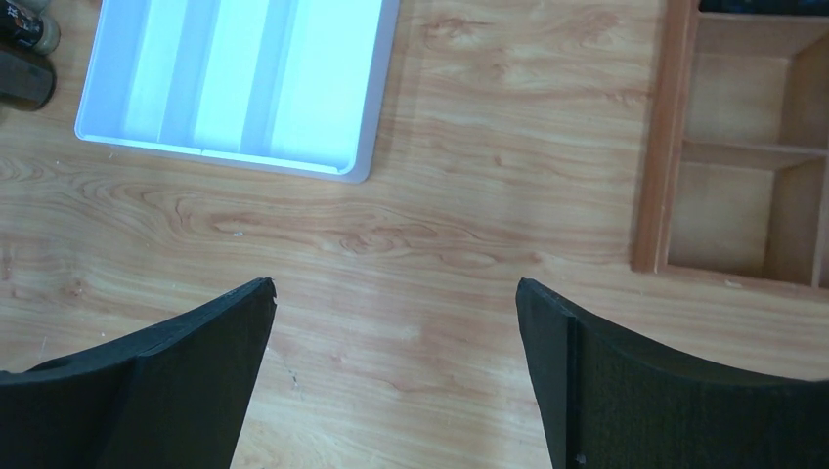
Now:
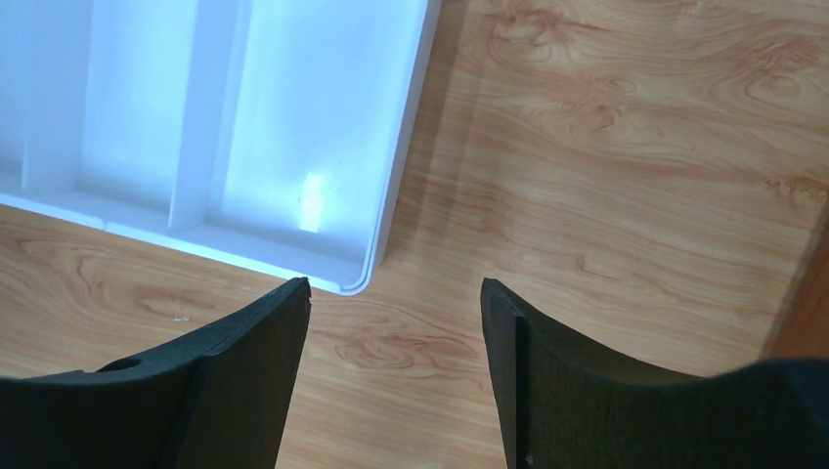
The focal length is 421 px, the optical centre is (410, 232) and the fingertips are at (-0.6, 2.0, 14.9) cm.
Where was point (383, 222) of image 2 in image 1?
[365, 130]
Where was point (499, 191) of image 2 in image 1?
[439, 121]
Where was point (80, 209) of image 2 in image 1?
[189, 145]
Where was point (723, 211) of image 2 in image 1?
[584, 116]
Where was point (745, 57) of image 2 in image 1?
[575, 26]
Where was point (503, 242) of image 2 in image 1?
[446, 154]
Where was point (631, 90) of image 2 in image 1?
[512, 53]
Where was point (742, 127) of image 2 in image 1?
[583, 64]
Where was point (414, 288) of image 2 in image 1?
[391, 192]
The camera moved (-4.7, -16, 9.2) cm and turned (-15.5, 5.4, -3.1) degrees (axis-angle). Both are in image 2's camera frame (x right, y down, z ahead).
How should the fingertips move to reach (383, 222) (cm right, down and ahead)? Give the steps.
In image 1: (365, 130)
Lens distortion: small
With the camera's turn undone = (365, 130) rotated by (15.5, -5.4, 3.1) degrees = (326, -9)
Disparity in y = -9 - 222 = -231 px
Pixels from centre = -9 - 232 = -241 px
Depth = (focal length * move down - pixels from centre * move ahead) / disparity = (421 * (-16) - (-241) * 9.2) / (-231) = (-6736 - (-2217.2)) / (-231) = -4518.8 / (-231) = 19.6 cm
Right of the camera = (x - centre x) * depth / focal length = (383 - 410) * 19.6 / 421 = -1.3 cm
Down from the camera = (y - centre y) * depth / focal length = (222 - 232) * 19.6 / 421 = -0.5 cm
From the fingertips = (right, down, depth) - fingertips = (-1.3, -0.5, 19.6) - (-0.6, 2.0, 14.9) = (-0.7, -2.5, 4.7) cm
Between the fingers? no
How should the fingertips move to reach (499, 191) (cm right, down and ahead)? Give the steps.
In image 1: (439, 121)
Lens distortion: small
With the camera's turn undone = (439, 121) rotated by (15.5, -5.4, 3.1) degrees = (410, -12)
Disparity in y = -12 - 191 = -203 px
Pixels from centre = -12 - 232 = -244 px
Depth = (focal length * move down - pixels from centre * move ahead) / disparity = (421 * (-16) - (-244) * 9.2) / (-203) = (-6736 - (-2244.8)) / (-203) = -4491.2 / (-203) = 22.1 cm
Right of the camera = (x - centre x) * depth / focal length = (499 - 410) * 22.1 / 421 = 4.7 cm
Down from the camera = (y - centre y) * depth / focal length = (191 - 232) * 22.1 / 421 = -2.2 cm
From the fingertips = (right, down, depth) - fingertips = (4.7, -2.2, 22.1) - (-0.6, 2.0, 14.9) = (5.3, -4.2, 7.2) cm
Between the fingers? no
